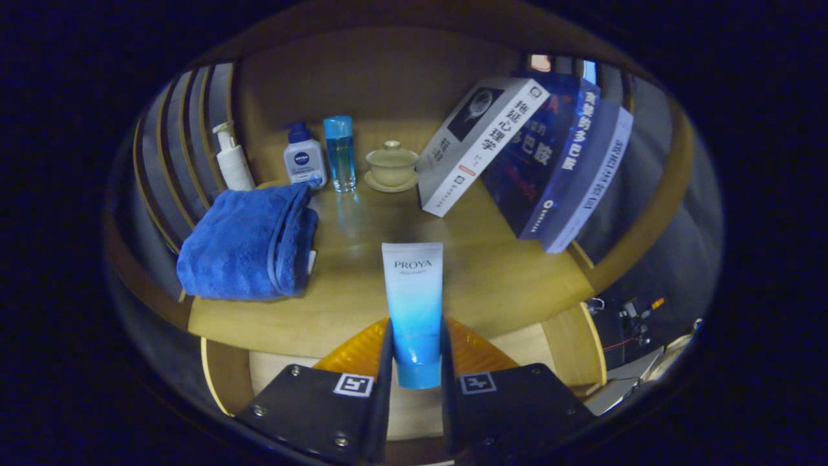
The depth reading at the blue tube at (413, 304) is 0.123 metres.
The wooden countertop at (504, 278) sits 0.223 metres from the camera.
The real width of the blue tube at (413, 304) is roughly 0.033 metres.
